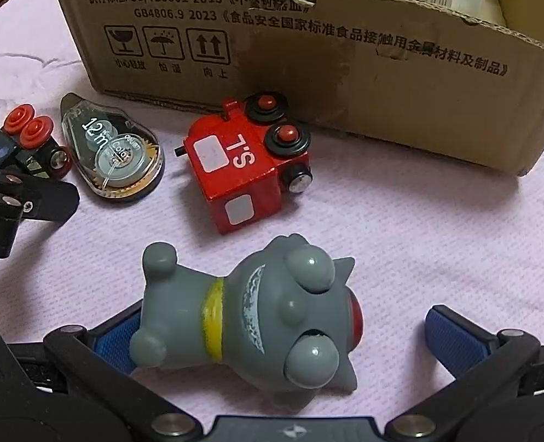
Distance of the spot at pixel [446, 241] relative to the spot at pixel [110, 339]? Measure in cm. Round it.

14 centimetres

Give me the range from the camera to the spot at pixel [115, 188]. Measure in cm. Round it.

18 centimetres

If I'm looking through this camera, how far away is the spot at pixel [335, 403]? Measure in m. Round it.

0.13 metres

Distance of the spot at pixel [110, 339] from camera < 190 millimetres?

Yes

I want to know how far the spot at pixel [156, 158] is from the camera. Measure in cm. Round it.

18 centimetres

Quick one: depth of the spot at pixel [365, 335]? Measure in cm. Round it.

15 centimetres

